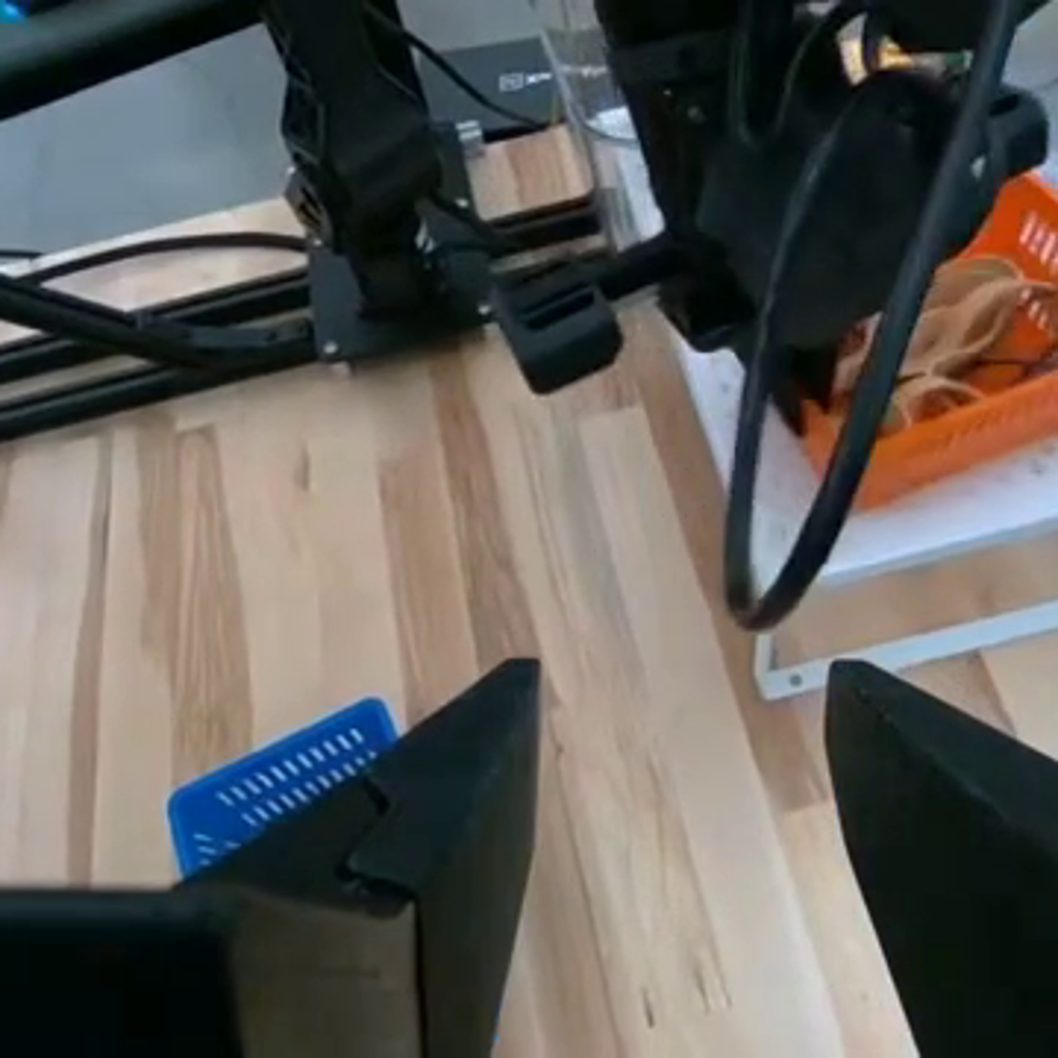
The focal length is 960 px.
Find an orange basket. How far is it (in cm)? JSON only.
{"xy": [1035, 233], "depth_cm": 43.0}
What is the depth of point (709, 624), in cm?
53.4
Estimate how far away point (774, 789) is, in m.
0.484
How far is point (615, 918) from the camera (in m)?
0.462
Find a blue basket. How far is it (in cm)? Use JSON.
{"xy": [277, 780], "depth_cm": 47.4}
